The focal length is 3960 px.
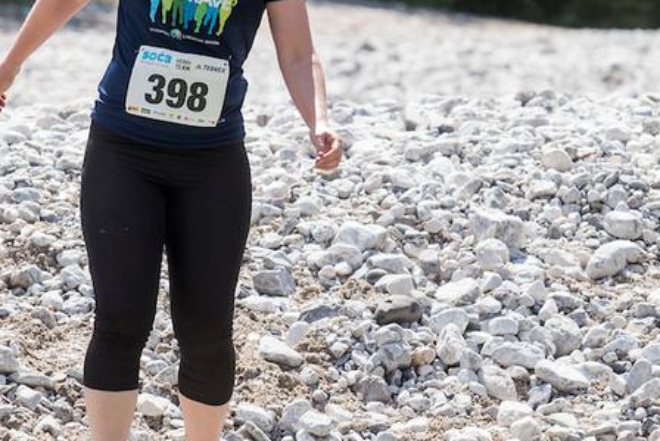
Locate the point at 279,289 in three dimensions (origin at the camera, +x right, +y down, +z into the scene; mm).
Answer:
(-170, 232, 13272)

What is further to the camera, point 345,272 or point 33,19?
point 345,272

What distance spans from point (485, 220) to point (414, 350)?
1.61 metres

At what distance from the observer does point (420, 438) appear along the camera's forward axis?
11.8 m

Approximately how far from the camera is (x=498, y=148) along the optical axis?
615 inches

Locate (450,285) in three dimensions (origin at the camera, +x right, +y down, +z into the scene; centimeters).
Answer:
(40, 22, 1331)

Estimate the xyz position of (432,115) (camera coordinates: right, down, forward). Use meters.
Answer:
(0.44, -0.45, 16.88)

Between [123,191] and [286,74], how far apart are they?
0.61m

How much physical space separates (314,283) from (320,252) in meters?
0.31

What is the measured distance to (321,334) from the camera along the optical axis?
41.9 ft

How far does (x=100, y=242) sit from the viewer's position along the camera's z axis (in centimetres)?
991

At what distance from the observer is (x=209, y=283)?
1008 cm

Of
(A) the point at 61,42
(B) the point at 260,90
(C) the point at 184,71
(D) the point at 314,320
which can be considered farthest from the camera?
(A) the point at 61,42

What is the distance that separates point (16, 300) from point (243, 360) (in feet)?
2.98

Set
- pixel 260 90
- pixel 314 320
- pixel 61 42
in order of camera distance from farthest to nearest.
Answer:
pixel 61 42 → pixel 260 90 → pixel 314 320

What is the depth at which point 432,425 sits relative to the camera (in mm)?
11920

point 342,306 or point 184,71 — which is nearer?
point 184,71

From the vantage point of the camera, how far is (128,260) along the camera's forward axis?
9.88 meters

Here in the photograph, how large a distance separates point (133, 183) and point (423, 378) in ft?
9.28

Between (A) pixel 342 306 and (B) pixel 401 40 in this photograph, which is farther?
(B) pixel 401 40

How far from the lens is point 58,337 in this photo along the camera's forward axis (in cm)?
1265

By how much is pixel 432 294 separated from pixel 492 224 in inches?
32.9

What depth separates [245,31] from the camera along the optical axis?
9.92 meters
